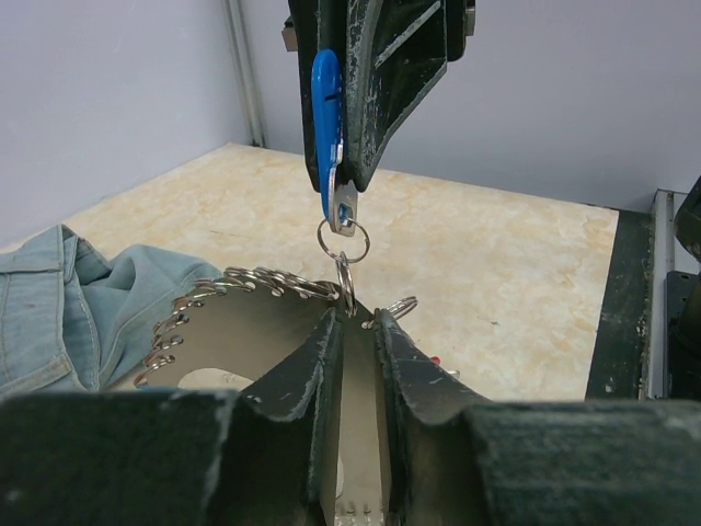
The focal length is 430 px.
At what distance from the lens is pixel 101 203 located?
26.44 inches

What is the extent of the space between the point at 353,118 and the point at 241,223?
499 mm

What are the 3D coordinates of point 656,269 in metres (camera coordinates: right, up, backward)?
(0.323, -0.006, -0.455)

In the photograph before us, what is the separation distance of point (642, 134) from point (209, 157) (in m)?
0.709

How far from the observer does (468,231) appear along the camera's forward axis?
539 mm

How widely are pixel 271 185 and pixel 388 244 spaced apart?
261 mm

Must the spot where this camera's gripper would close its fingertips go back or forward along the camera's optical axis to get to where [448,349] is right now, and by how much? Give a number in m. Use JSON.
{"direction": "forward", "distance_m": 0.231}

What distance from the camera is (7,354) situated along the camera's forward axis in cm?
30.5

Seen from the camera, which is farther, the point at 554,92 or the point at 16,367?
the point at 554,92

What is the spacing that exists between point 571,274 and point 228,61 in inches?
28.28

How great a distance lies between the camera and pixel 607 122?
0.582 metres

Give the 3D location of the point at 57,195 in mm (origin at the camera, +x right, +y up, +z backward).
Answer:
(-439, 100, -622)

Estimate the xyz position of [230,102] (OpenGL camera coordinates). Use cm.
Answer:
(-25.0, 32.1, -84.9)

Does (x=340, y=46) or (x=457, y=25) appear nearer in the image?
(x=340, y=46)

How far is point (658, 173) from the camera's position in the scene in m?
0.585

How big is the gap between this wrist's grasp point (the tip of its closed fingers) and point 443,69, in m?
0.100

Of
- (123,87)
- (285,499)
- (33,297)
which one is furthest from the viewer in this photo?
(123,87)

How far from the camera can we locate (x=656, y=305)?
16.09 inches

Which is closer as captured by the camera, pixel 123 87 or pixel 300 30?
pixel 300 30

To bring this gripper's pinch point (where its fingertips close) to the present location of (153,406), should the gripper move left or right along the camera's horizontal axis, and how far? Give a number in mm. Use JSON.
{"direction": "left", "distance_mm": 18}

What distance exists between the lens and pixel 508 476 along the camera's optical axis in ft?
0.101

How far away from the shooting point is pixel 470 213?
579 millimetres

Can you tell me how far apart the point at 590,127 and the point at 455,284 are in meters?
0.340

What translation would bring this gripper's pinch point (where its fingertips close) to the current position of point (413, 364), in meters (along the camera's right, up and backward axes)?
(0.012, -0.004, 0.052)

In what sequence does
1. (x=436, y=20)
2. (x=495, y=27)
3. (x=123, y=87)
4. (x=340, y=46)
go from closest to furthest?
(x=340, y=46)
(x=436, y=20)
(x=495, y=27)
(x=123, y=87)

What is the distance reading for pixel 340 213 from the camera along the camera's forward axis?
0.126 metres

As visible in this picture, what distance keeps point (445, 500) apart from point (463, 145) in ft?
2.326
